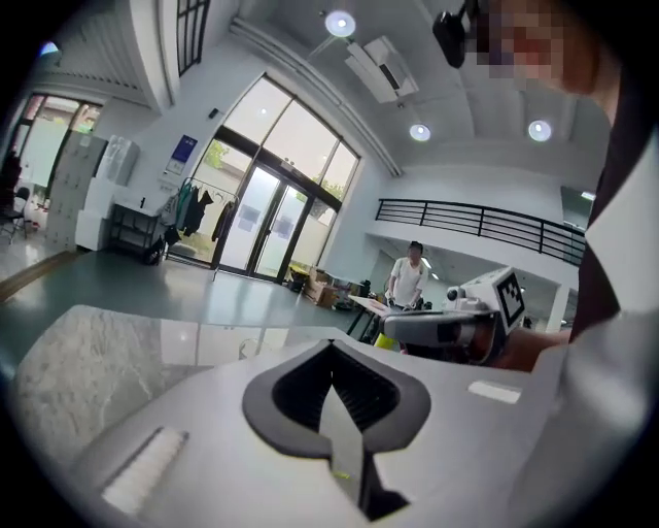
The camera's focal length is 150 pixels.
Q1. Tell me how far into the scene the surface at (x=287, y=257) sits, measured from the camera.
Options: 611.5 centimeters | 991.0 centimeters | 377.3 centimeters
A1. 377.3 centimeters

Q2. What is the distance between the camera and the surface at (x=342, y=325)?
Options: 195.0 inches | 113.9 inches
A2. 113.9 inches

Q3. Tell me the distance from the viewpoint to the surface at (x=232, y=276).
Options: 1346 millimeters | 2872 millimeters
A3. 2872 millimeters

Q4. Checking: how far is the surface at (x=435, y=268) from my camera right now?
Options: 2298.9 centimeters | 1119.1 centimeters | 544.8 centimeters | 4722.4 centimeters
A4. 544.8 centimeters

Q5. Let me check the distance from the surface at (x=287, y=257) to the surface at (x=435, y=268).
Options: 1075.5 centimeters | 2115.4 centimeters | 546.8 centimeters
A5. 546.8 centimeters

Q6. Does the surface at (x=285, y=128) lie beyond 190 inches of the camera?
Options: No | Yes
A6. No

